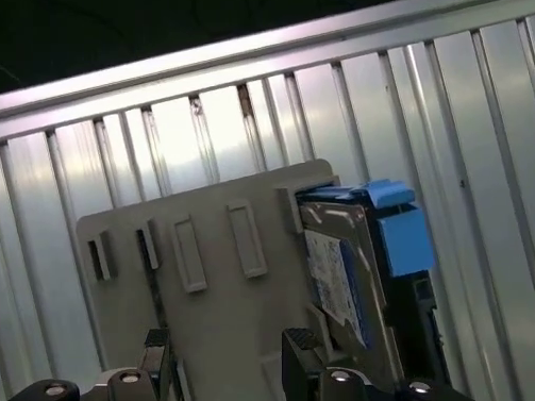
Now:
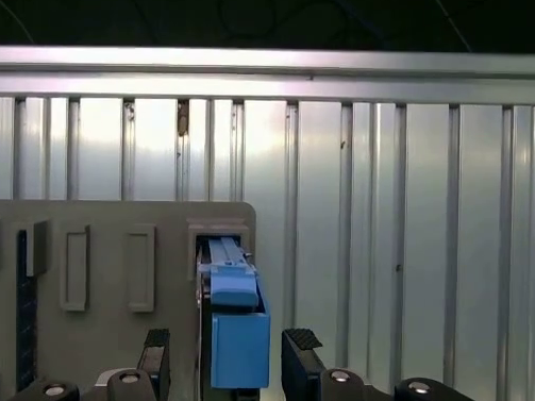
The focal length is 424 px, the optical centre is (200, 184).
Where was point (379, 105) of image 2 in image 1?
[410, 47]
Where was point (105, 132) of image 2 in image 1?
[180, 130]
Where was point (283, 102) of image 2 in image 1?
[327, 65]
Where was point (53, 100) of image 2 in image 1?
[127, 113]
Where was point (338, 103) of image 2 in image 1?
[375, 53]
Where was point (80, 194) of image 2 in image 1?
[173, 188]
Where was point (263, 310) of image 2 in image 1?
[414, 206]
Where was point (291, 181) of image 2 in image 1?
[352, 130]
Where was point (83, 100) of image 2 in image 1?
[154, 106]
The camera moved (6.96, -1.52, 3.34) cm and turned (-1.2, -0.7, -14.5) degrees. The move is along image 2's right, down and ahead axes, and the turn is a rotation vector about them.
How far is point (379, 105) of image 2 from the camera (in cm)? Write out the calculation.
Same point in image 1: (410, 47)
Lens distortion: small
Without the rotation = (410, 47) rotated by (1.2, 0.7, 14.5) degrees = (447, 95)
Parallax in x = 447 - 379 = 68 px
Pixels from centre = 447 - 200 = 247 px
Depth = (focal length * move right - pixels from centre * move ahead) / parallax = (424 * 6.96 - 247 * 3.34) / 68 = (2951.04 - 824.98) / 68 = 2126.06 / 68 = 31.3 cm
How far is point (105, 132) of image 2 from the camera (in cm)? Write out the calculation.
Same point in image 1: (180, 130)
Lens distortion: small
Without the rotation = (180, 130) rotated by (1.2, 0.7, 14.5) degrees = (200, 118)
Parallax in x = 200 - 105 = 95 px
Pixels from centre = 200 - 200 = 0 px
Depth = (focal length * move right - pixels from centre * move ahead) / parallax = (424 * 6.96 - 0 * 3.34) / 95 = (2951.04 - 0) / 95 = 2951.04 / 95 = 31.1 cm
